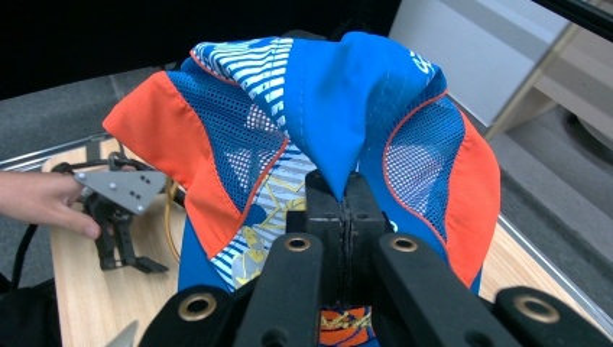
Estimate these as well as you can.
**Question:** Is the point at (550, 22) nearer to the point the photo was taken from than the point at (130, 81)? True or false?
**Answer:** True

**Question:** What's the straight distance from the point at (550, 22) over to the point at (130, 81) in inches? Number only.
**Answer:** 71.6

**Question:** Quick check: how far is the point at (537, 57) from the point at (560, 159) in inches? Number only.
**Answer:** 23.3

